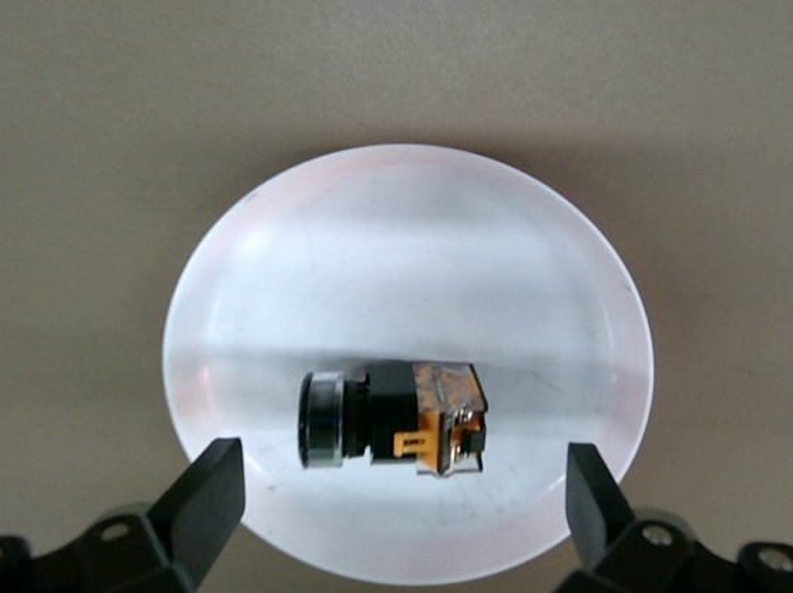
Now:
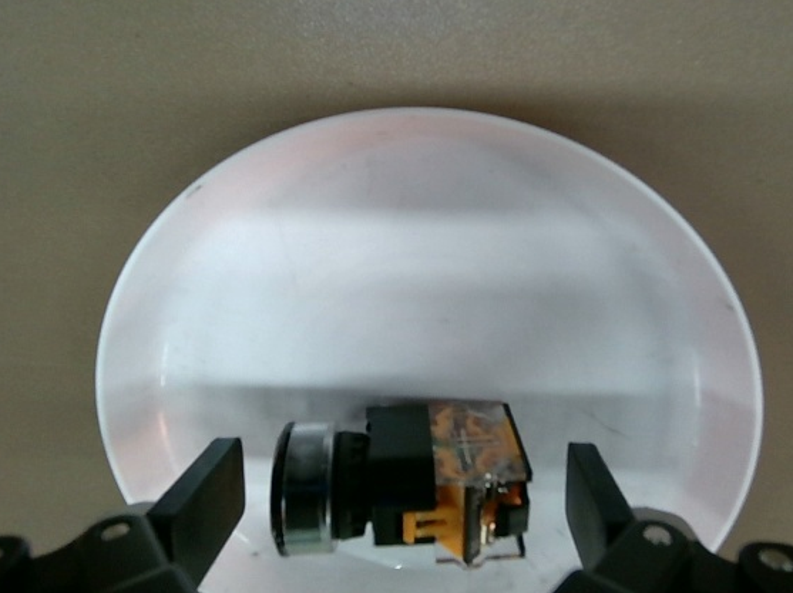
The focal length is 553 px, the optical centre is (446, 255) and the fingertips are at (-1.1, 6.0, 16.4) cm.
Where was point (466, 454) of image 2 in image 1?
[440, 394]
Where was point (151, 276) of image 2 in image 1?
[210, 262]
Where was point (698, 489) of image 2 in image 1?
[612, 428]
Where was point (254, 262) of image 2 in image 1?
[284, 253]
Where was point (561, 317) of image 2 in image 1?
[513, 298]
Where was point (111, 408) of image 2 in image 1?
[172, 362]
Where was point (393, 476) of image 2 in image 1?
[387, 407]
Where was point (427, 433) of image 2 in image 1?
[412, 380]
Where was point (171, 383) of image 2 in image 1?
[215, 345]
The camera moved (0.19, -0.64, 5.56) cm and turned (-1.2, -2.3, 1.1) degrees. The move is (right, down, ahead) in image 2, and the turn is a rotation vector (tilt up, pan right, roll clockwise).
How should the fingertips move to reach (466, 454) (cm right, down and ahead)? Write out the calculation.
In image 1: (440, 394)
Lens distortion: small
Corrected for the turn = (440, 394) rotated by (1.2, 2.3, -1.1) degrees = (465, 382)
Parallax in y = 382 − 454 = -72 px
Pixels from centre = 382 − 255 = 127 px
Depth = (focal length × move down − pixels from centre × move ahead) ÷ parallax = (553 × (-0.64) − 127 × 5.56) ÷ (-72) = (-353.92 − 706.12) ÷ (-72) = -1060.04 ÷ (-72) = 14.7 cm
Right of the camera = (x − centre x) × depth ÷ focal length = (466 − 446) × 14.7 ÷ 553 = 0.5 cm
Down from the camera = (y − centre y) × depth ÷ focal length = (454 − 255) × 14.7 ÷ 553 = 5.3 cm
From the fingertips = (right, down, depth) − fingertips = (0.5, 5.3, 14.7) − (-1.1, 6.0, 16.4) = (1.6, -0.7, -1.7) cm
Between the fingers? yes
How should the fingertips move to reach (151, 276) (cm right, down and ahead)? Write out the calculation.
In image 1: (210, 262)
Lens distortion: small
Corrected for the turn = (210, 262) rotated by (1.2, 2.3, -1.1) degrees = (236, 255)
Parallax in x = 236 − 151 = 85 px
Pixels from centre = 236 − 446 = -210 px
Depth = (focal length × move right − pixels from centre × move ahead) ÷ parallax = (553 × 0.19 − (-210) × 5.56) ÷ 85 = (105.07 − (-1167.6)) ÷ 85 = 1272.67 ÷ 85 = 15.0 cm
Right of the camera = (x − centre x) × depth ÷ focal length = (151 − 446) × 15.0 ÷ 553 = -8.0 cm
Down from the camera = (y − centre y) × depth ÷ focal length = (276 − 255) × 15.0 ÷ 553 = 0.6 cm
From the fingertips = (right, down, depth) − fingertips = (-8.0, 0.6, 15.0) − (-1.1, 6.0, 16.4) = (-6.9, -5.4, -1.4) cm
Between the fingers? no
